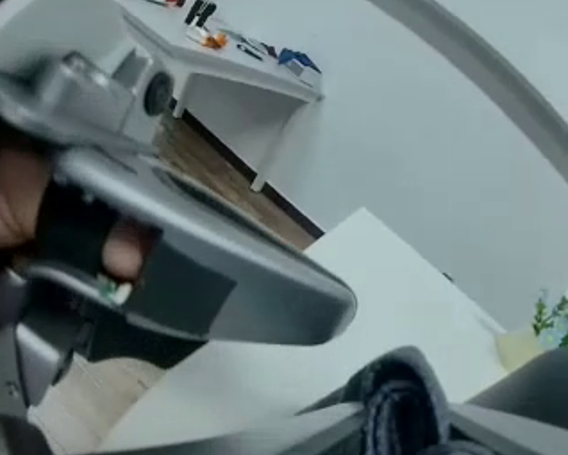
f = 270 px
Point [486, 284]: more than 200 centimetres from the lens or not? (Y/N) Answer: N.
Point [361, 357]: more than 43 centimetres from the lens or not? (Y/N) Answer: N.
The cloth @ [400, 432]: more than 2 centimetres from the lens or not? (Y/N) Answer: Y.
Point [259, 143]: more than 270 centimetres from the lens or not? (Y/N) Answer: N.
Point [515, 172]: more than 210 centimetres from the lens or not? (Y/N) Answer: N.
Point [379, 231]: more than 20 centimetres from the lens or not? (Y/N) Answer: Y.
